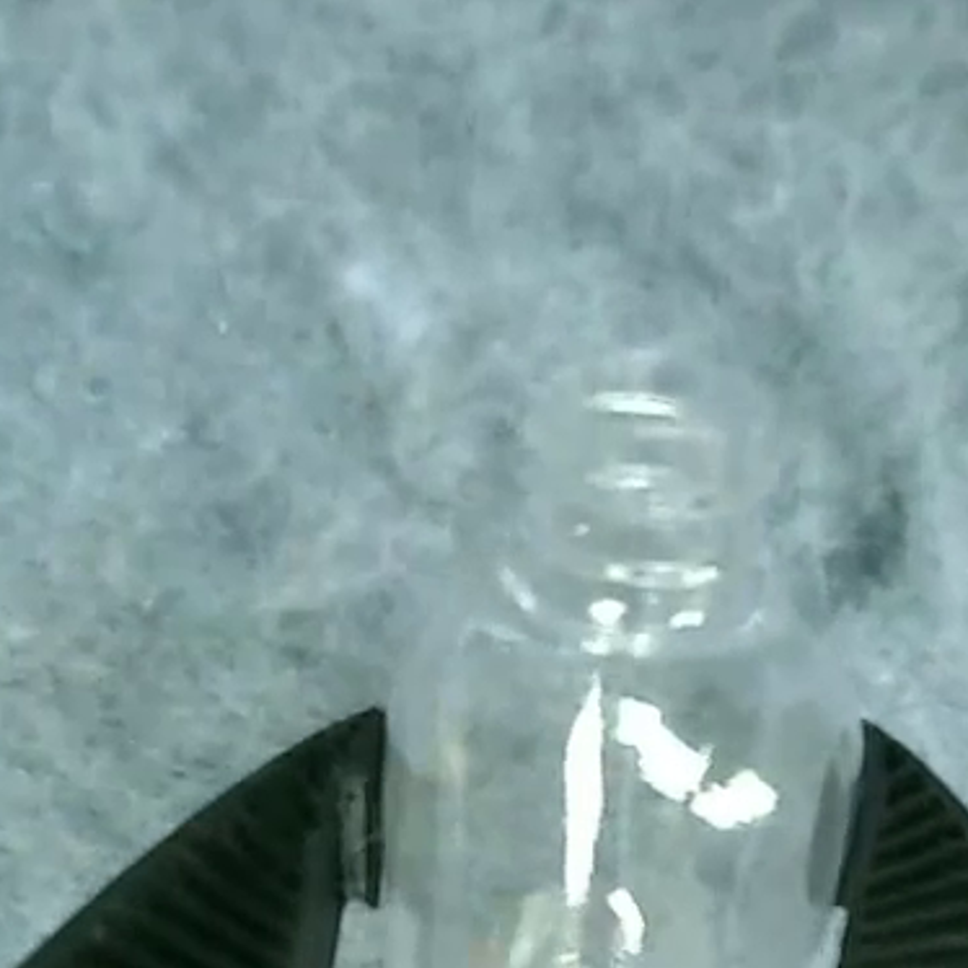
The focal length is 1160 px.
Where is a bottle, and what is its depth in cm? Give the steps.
Position in the image: (627, 751)
Opposite edges: (392, 751), (860, 751)
Apparent size = 860 - 392 = 468 px
Real size ≈ 4.6 cm
Depth = focal length × real size / apparent size = 1160 × 4.6 / 468 = 11.4 cm
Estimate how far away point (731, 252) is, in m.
0.100
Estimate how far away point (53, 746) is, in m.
0.133
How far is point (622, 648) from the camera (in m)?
0.112
